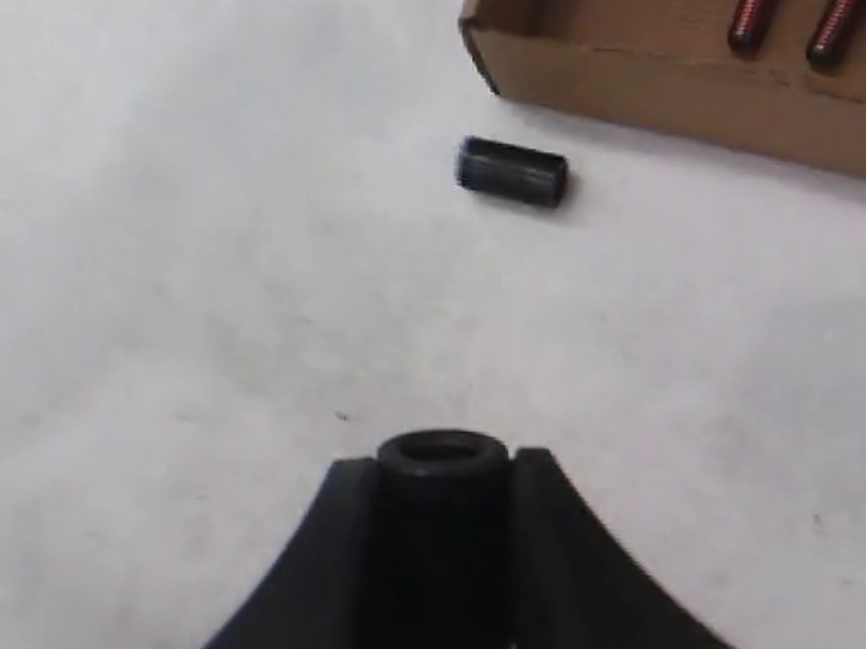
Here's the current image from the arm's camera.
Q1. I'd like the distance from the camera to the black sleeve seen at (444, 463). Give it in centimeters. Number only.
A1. 10.3

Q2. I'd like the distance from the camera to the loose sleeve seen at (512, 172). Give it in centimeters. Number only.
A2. 27.9

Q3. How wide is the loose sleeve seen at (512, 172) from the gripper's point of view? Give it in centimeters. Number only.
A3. 1.8

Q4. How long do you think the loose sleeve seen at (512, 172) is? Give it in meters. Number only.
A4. 0.038

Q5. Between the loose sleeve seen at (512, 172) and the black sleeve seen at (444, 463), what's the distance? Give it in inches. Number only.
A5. 7.3

